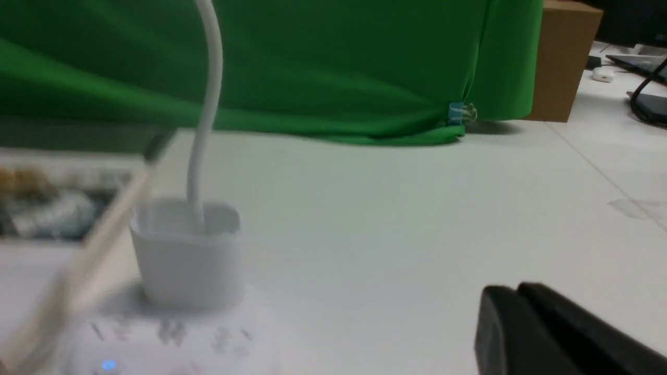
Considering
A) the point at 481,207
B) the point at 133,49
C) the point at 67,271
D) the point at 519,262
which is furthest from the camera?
the point at 133,49

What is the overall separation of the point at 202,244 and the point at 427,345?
17.3cm

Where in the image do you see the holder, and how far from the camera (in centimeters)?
(188, 255), 29.8 centimeters

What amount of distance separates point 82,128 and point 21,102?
84 mm

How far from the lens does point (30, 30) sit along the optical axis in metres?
0.58

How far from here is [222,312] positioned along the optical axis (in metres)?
0.31

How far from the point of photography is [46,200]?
42.8cm

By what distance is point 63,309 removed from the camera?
0.34 m

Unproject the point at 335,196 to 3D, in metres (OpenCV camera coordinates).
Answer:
(-0.008, 0.000, 0.526)

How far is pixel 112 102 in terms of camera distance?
2.018ft

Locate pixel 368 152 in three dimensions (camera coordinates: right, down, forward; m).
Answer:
(0.033, -0.058, 0.634)

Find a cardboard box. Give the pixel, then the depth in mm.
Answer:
(565, 57), 758 mm

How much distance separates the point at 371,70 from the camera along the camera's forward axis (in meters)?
0.65

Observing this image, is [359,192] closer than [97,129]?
Yes

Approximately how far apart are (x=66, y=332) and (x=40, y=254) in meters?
0.07

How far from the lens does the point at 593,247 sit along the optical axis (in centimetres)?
46.6

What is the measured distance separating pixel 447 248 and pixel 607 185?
27.9 cm

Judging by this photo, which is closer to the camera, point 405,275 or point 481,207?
point 405,275

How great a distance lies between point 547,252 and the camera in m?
0.45
